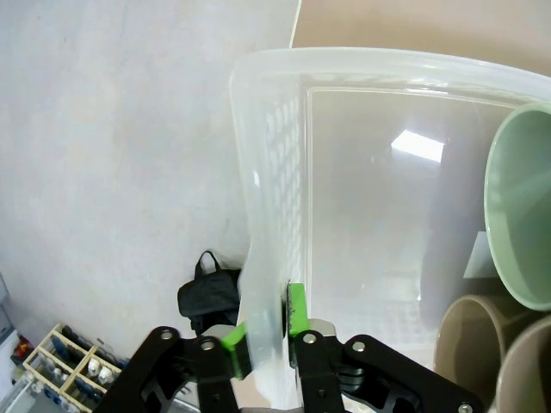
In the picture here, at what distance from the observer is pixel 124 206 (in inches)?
54.70

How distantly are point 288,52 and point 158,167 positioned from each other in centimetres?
126.2

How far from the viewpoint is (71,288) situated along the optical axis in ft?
6.065

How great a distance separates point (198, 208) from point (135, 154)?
0.370 meters

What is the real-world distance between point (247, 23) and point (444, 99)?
0.988 meters

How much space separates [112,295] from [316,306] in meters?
1.903

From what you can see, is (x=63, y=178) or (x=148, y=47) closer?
(x=148, y=47)

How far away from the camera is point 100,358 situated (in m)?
2.321

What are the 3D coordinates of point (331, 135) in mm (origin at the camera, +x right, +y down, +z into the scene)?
(33, -44, 177)

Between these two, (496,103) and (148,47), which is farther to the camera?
(148,47)

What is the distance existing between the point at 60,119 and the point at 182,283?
1063 mm

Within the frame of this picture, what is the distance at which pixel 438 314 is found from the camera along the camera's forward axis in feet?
0.682

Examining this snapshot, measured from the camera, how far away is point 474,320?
17.6cm

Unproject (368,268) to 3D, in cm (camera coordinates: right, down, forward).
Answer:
(6.5, 4.1, 21.2)

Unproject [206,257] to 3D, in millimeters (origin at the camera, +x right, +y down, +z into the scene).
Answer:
(-320, 216, 1405)

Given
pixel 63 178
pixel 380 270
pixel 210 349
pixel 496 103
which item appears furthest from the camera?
pixel 63 178

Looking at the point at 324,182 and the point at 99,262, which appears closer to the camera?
the point at 324,182

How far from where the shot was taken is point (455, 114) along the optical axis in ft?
0.517

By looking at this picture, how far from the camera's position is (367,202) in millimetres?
192

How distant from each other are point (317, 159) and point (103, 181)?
145.8cm

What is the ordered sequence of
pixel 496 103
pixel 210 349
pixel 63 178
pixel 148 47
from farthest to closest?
pixel 63 178 > pixel 148 47 > pixel 496 103 > pixel 210 349

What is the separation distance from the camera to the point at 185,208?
1.311 m

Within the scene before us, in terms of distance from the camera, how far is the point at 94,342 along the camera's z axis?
2.133 metres
